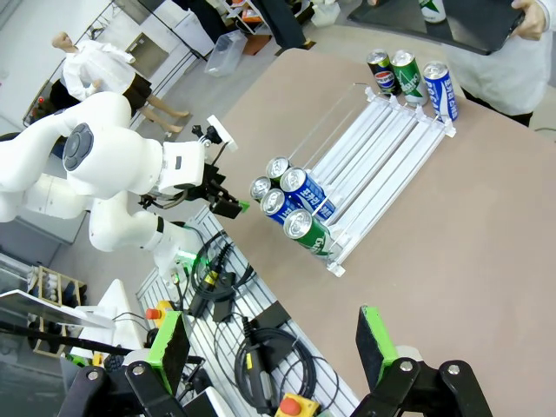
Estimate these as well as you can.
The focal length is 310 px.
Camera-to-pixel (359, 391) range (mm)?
About 470 millimeters from the camera.
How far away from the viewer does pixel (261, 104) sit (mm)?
Maybe 970 millimeters.
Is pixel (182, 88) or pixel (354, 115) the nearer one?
Pixel (354, 115) is nearer the lens.
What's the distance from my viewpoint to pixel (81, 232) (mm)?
Looks like 3892 millimeters.
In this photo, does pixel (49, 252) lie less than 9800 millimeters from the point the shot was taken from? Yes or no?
yes
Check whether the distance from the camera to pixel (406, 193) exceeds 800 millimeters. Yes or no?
no
